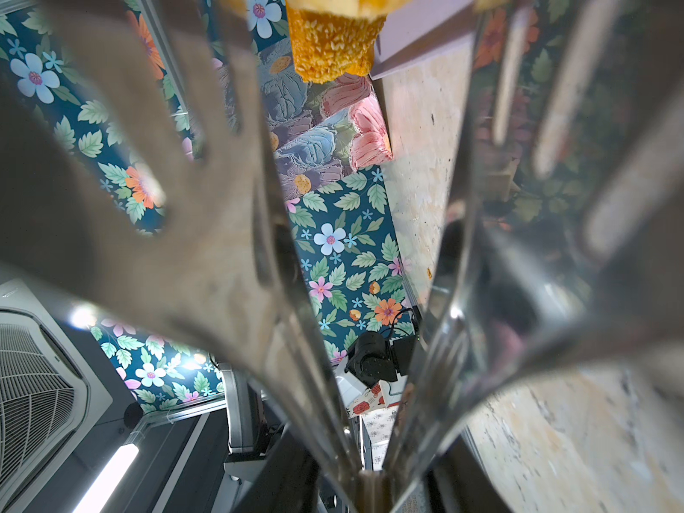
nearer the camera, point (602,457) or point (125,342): point (602,457)
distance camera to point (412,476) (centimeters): 6
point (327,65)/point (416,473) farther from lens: point (327,65)
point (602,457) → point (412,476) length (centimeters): 8
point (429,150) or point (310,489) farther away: point (429,150)
